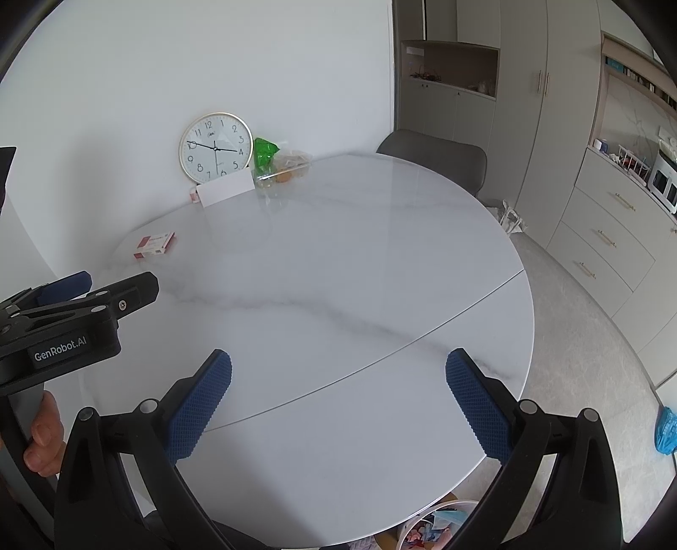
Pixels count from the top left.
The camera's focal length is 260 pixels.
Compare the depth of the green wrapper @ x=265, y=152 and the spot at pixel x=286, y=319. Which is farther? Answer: green wrapper @ x=265, y=152
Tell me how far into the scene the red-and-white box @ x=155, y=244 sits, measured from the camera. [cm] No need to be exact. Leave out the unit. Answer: 63
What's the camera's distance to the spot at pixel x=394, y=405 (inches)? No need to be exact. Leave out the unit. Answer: 14
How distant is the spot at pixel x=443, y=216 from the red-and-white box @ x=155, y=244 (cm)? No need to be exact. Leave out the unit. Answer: 83
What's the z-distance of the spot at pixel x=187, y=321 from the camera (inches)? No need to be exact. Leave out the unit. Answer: 18
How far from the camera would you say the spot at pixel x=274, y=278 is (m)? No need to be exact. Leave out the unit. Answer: 0.54
